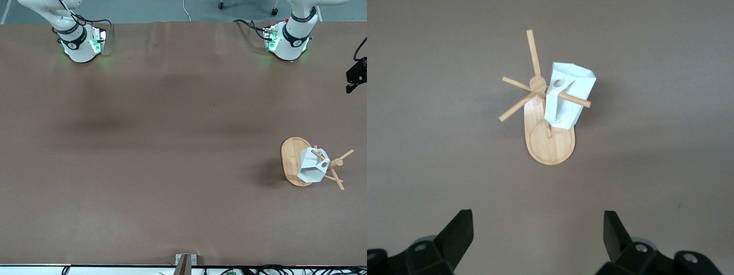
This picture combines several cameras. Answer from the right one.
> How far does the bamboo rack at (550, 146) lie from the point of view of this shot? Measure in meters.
0.628 meters
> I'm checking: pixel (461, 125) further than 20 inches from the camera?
Yes
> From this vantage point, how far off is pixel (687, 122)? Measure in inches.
24.5 inches
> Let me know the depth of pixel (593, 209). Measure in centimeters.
65.7 centimeters
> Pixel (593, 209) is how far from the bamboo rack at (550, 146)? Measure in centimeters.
22.8 centimeters
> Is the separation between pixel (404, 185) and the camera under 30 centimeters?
No
